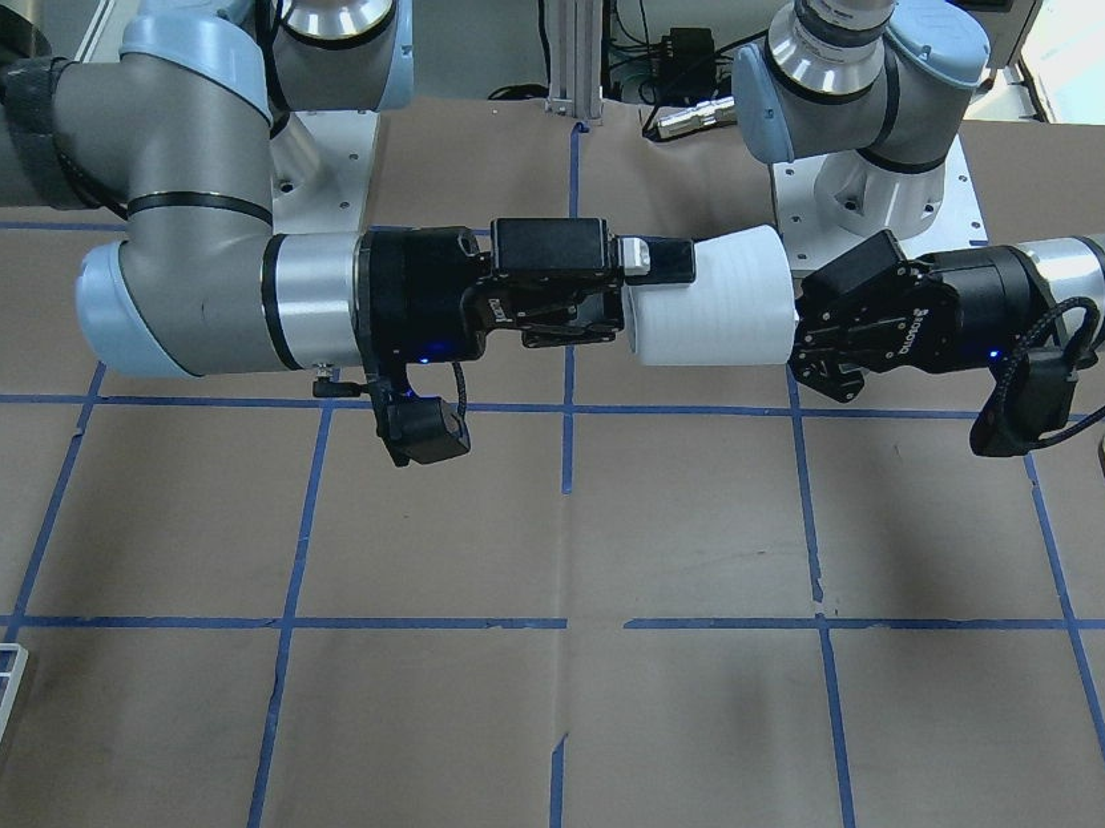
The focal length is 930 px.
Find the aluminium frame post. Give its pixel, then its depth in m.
(573, 27), 1.090 m
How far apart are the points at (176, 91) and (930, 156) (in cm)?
78.0
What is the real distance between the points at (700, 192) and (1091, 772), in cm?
75.9
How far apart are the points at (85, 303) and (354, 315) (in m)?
0.141
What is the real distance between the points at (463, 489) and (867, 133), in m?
0.554
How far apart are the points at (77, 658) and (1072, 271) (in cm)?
84.8
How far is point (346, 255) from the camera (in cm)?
49.8
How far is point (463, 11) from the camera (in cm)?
234.7
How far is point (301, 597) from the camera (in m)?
0.856
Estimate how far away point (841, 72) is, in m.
0.875
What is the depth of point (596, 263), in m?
0.465
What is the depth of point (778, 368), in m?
1.009
